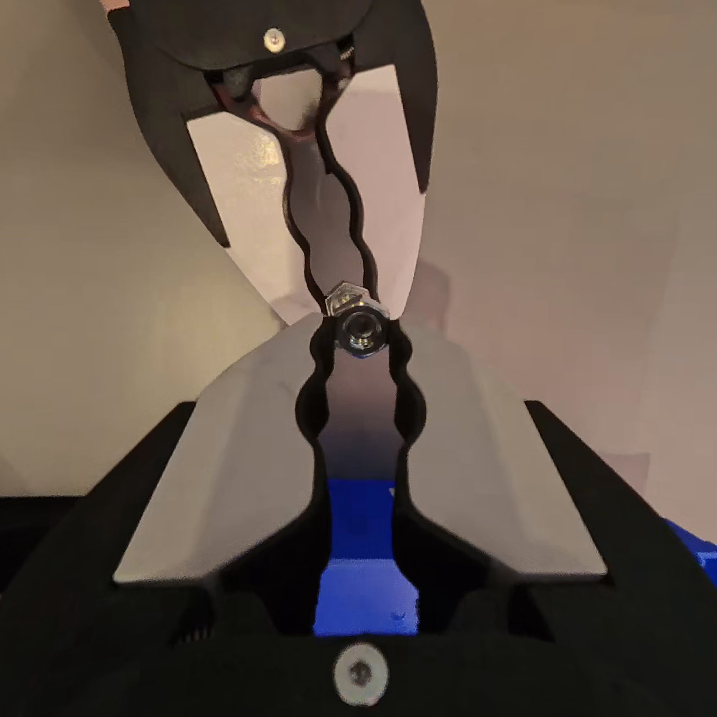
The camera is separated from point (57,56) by 22.7 cm.
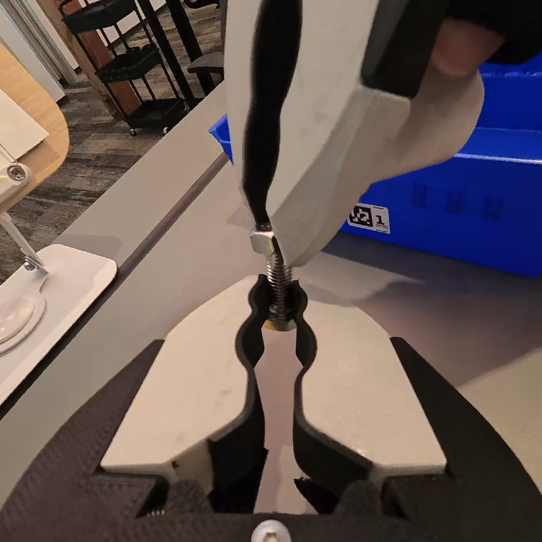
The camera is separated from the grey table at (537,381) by 20.2 cm.
